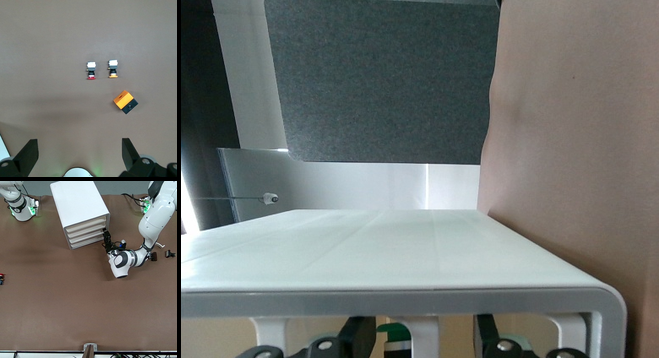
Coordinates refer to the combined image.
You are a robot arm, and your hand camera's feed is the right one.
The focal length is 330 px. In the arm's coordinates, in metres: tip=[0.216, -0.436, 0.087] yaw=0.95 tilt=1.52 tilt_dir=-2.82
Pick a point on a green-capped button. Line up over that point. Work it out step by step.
Green-capped button: at (393, 337)
Spot straight below the gripper: (422, 328)
Error right in the image ≈ -0.066 m
Error up in the image ≈ 0.006 m (as if seen from straight overhead; perspective puts the point's pixel below the landing spot)
Image right, in the arm's axes = (cos(yaw), sin(yaw)) = (cos(0.95), sin(0.95)) = (0.582, 0.813)
Image up, in the arm's axes = (-sin(yaw), cos(yaw)) = (-0.813, 0.582)
Move = error right × image right + error up × image up = -0.066 × (0.582, 0.813) + 0.006 × (-0.813, 0.582) = (-0.043, -0.050) m
New position = tip + move = (0.216, -0.436) + (-0.043, -0.050) = (0.173, -0.486) m
Length of the move = √((-0.043)² + (-0.050)²) = 0.066 m
Lined up to begin with (within 0.02 m)? 0.066 ≥ 0.02, so no
